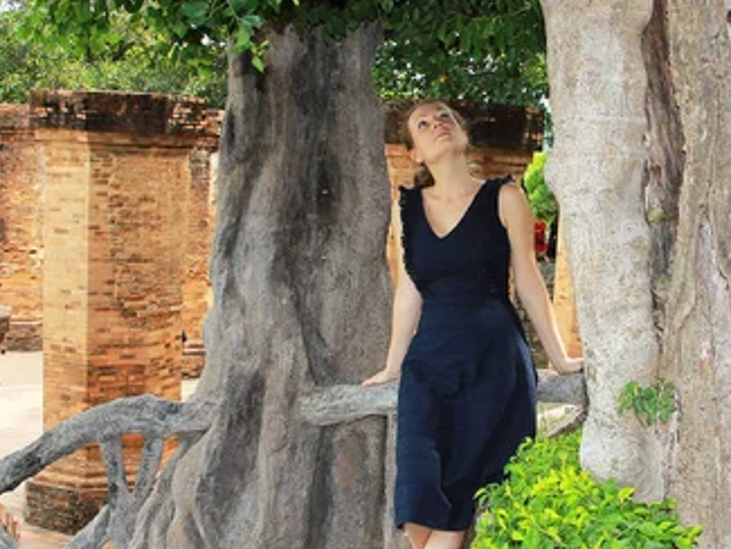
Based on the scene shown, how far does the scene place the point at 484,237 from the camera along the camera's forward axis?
4.59 metres

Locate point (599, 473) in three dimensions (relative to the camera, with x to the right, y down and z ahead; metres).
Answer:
(0.66, 0.56, 3.52)

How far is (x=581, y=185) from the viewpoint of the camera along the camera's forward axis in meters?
3.49

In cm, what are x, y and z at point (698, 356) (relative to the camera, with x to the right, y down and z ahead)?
(86, 21, 320)

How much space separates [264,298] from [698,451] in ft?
10.2

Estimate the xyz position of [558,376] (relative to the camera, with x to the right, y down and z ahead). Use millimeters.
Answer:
(804, 425, 5208)

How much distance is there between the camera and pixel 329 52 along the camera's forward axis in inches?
242

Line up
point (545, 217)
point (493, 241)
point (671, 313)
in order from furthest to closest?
point (545, 217), point (493, 241), point (671, 313)

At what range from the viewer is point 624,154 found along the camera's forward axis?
346 centimetres

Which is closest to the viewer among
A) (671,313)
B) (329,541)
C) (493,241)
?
(671,313)

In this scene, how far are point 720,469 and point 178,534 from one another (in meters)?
3.24

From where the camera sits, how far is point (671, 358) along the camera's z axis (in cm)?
334

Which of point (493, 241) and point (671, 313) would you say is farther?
point (493, 241)

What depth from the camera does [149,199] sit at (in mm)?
11608

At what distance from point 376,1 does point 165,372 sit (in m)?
6.82

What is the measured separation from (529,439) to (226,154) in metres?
2.55

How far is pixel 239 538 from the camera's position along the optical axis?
5735mm

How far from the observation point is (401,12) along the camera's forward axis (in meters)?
6.27

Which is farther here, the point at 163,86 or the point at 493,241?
the point at 163,86

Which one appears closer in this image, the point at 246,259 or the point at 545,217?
the point at 246,259

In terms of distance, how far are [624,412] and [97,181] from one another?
28.1ft

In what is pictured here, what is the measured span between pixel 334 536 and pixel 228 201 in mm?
1660

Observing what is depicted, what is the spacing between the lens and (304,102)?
19.9ft
